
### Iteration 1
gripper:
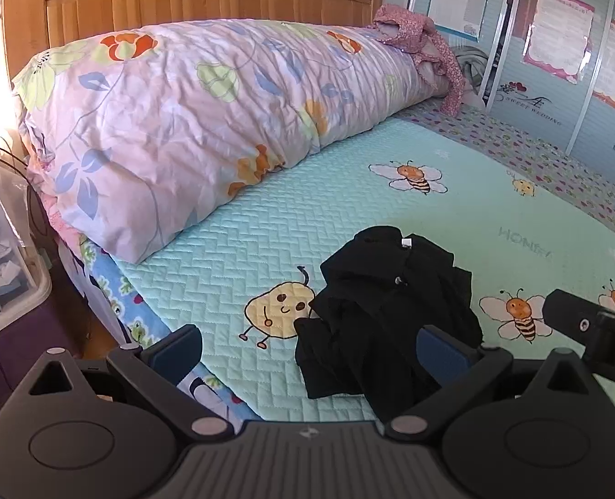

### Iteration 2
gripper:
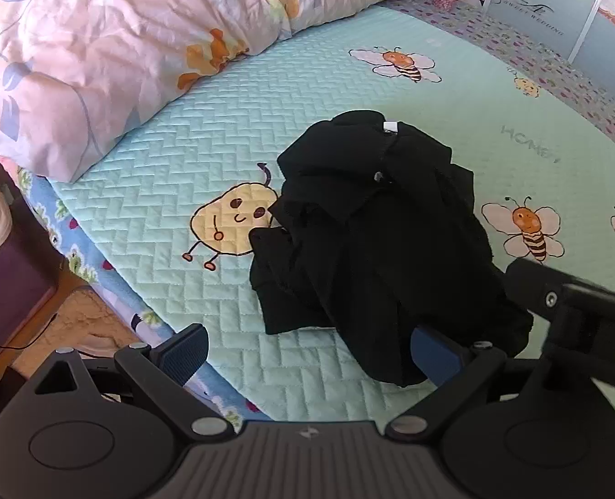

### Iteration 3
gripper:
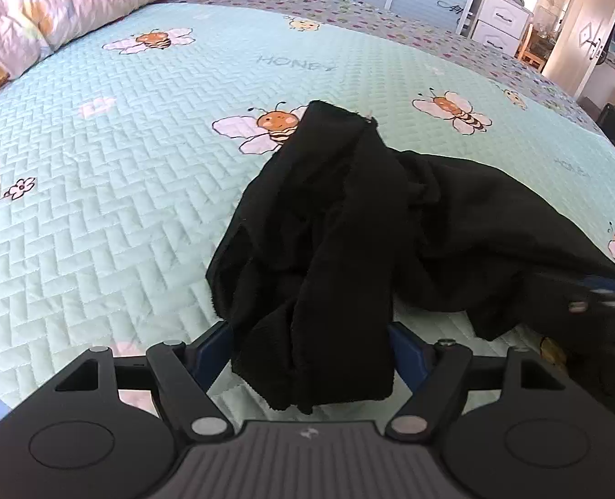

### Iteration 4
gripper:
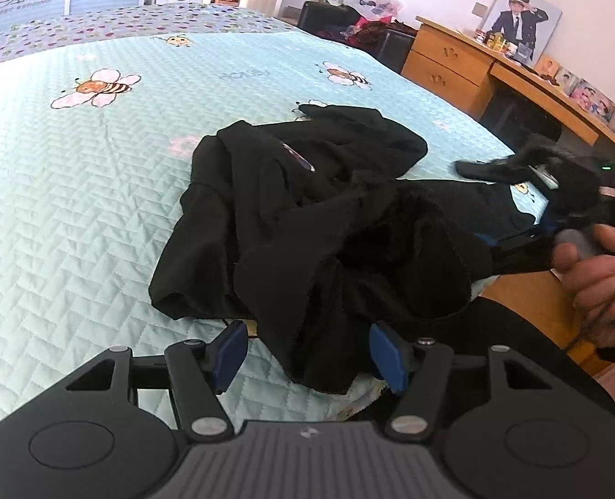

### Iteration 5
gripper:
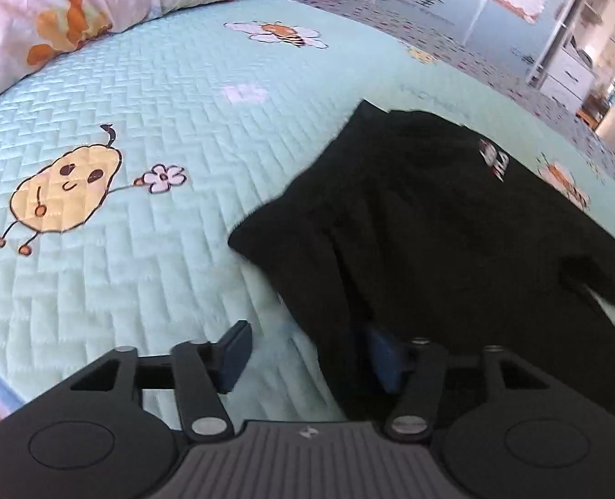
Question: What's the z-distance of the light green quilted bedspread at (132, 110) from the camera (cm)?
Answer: 25.4 cm.

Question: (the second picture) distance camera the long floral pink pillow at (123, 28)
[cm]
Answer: 28.7 cm.

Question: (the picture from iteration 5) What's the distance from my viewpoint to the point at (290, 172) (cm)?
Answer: 25.4 cm.

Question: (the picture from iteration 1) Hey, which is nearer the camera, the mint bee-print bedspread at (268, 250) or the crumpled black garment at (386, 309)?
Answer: The crumpled black garment.

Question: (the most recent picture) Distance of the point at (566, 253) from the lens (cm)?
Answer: 24.7 cm.

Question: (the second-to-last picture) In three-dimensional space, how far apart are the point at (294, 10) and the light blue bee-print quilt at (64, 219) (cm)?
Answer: 277.5 cm.

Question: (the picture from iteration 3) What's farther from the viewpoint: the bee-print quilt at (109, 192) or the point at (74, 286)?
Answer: The bee-print quilt at (109, 192).

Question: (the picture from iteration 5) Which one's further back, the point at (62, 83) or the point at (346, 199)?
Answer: The point at (62, 83).

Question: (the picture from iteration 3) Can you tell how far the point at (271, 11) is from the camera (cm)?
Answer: 77.9 cm.

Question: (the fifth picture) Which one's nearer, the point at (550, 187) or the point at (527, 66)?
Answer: The point at (550, 187).

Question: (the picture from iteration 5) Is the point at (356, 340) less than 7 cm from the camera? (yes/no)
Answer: No.

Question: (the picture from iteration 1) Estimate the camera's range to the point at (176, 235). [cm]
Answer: 46.5 cm.

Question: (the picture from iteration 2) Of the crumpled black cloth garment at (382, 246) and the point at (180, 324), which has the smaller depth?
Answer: The crumpled black cloth garment at (382, 246).

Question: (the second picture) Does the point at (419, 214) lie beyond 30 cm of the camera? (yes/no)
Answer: No.

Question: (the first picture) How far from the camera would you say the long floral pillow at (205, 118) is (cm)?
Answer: 45.9 cm.

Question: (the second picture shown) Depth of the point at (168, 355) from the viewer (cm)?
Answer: 10.0 cm.

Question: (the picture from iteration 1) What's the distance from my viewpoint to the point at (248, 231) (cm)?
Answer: 50.6 cm.

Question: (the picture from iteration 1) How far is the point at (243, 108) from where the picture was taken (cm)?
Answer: 51.1 cm.

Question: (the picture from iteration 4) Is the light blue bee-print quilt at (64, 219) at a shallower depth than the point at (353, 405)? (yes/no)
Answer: No.

